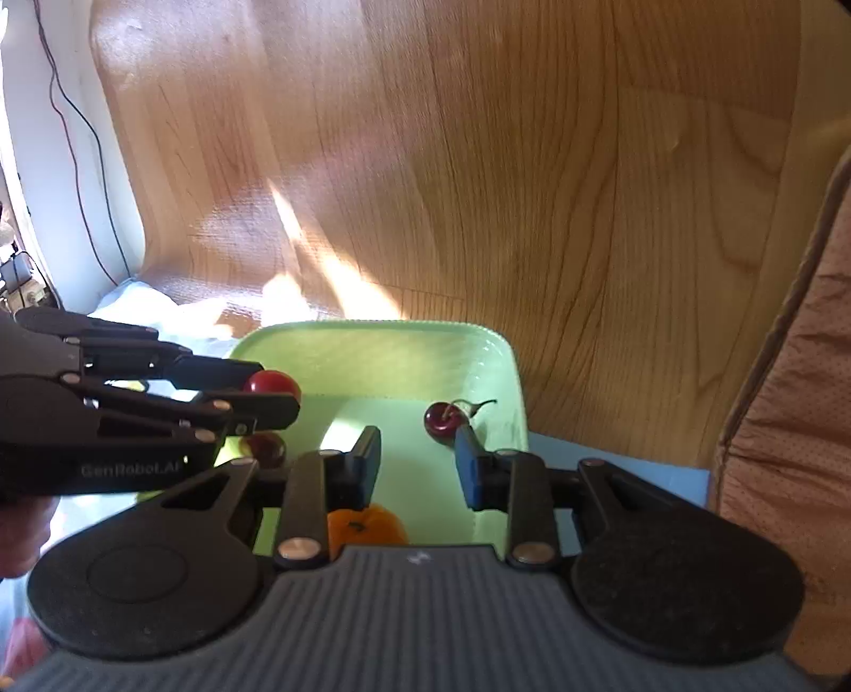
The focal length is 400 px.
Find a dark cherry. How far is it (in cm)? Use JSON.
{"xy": [442, 418], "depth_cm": 21.6}
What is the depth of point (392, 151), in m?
0.217
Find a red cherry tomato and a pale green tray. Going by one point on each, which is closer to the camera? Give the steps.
Red cherry tomato: at (273, 385), depth ~ 18.2 cm
Pale green tray: at (373, 328), depth ~ 25.5 cm
Comparison: 18.2 < 25.5
Closer: red cherry tomato
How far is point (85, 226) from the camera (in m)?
0.487
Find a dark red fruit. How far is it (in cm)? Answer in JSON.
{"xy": [264, 447], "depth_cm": 20.5}
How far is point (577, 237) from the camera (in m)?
0.200
